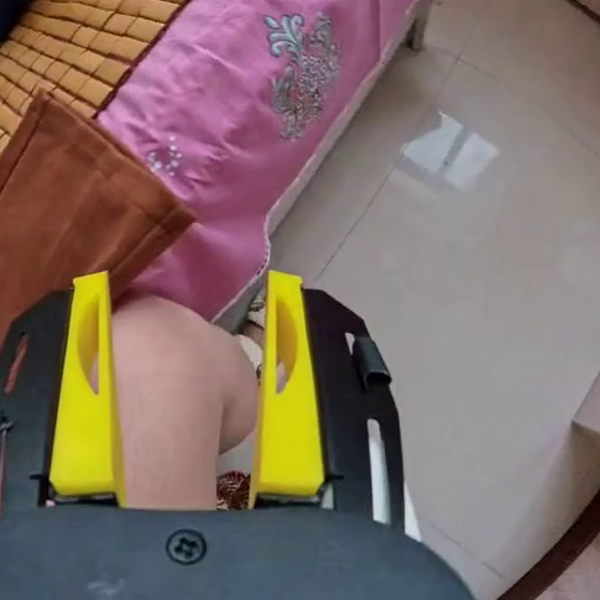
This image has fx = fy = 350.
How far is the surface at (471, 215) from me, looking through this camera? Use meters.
0.666 meters

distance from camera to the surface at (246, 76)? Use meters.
0.232 meters

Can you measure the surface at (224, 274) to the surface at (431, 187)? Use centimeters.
51.8 centimeters

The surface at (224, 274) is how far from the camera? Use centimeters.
35.3 centimeters

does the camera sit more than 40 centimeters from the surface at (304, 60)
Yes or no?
no

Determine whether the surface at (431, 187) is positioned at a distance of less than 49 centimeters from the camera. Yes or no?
no

